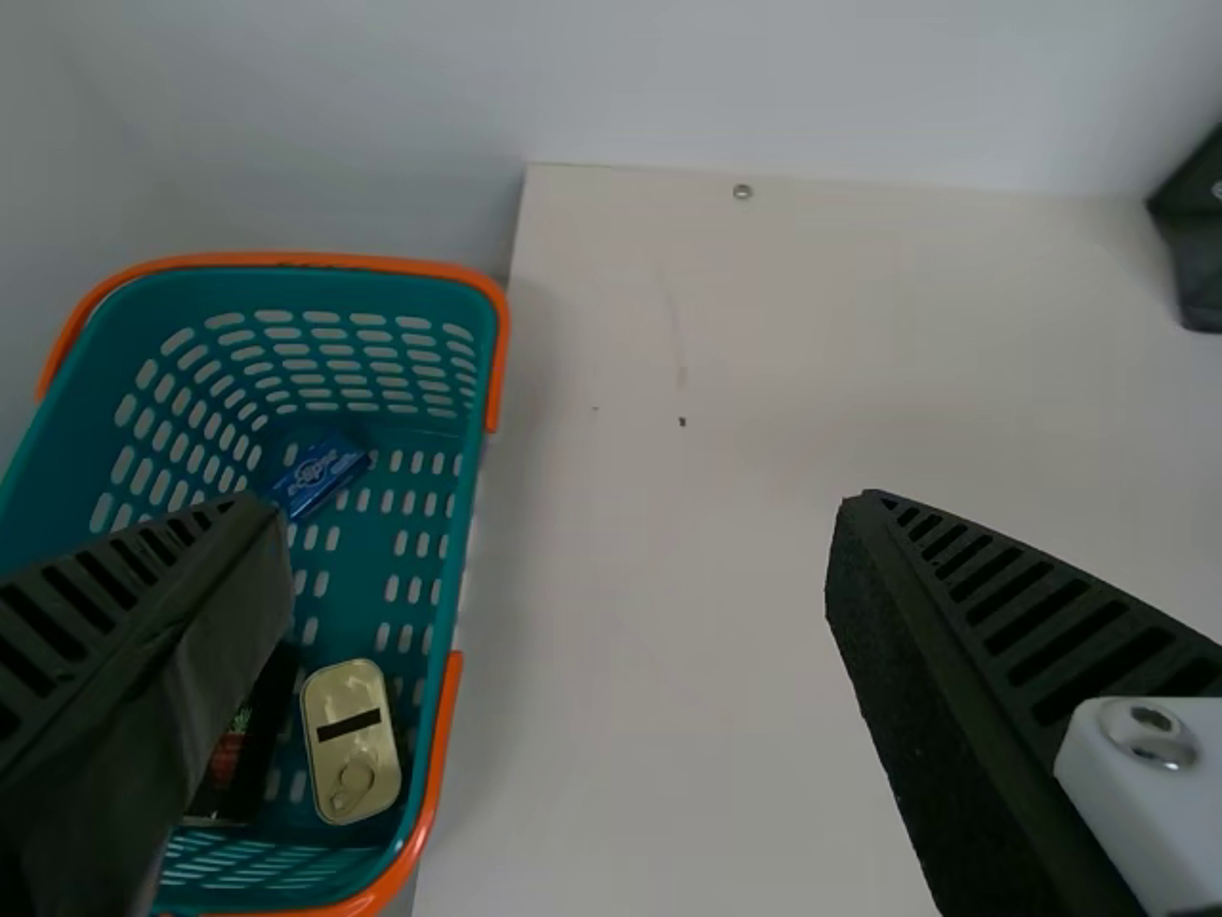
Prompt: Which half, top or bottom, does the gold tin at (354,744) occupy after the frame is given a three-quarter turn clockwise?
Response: bottom

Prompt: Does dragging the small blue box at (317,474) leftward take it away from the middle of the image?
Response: yes

